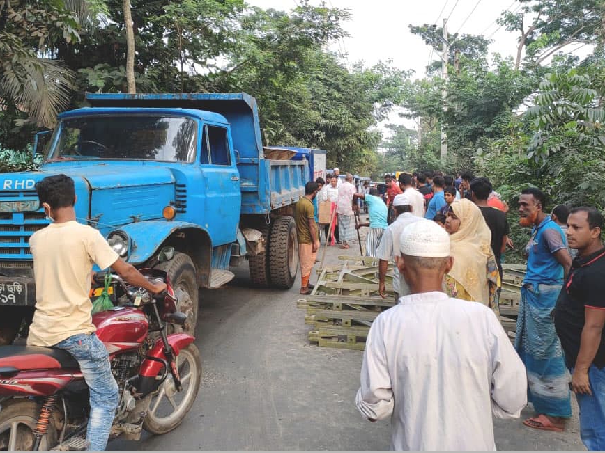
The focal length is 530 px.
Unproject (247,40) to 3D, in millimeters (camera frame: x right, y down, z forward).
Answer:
(-1199, -4048, 11477)

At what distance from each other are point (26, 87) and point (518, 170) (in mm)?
7803

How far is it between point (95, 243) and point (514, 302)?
4.86 meters

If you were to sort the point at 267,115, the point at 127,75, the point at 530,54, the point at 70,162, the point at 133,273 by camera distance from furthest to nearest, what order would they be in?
the point at 530,54, the point at 267,115, the point at 127,75, the point at 70,162, the point at 133,273

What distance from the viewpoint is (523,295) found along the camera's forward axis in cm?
423

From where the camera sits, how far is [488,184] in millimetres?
4973

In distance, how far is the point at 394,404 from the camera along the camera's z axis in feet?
6.34

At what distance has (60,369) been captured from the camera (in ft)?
9.24

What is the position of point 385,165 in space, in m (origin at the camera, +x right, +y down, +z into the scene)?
(9.34, -6.86, 59.78)

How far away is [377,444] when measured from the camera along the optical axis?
12.3 feet

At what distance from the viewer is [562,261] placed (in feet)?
12.8

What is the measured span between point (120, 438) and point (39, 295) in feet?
4.52

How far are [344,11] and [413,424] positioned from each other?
448 inches

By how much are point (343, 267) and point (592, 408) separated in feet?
16.0

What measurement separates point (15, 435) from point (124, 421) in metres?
0.75

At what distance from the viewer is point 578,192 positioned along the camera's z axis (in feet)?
24.0

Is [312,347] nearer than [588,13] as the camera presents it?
Yes

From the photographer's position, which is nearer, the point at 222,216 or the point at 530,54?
the point at 222,216

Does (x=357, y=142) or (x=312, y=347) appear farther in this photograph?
(x=357, y=142)

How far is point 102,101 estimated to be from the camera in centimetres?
775

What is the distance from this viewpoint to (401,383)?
1.89 meters

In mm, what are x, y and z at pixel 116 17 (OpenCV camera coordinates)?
(-3746, -4204, 10666)

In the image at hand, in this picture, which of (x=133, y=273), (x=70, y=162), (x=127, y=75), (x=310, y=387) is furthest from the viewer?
(x=127, y=75)
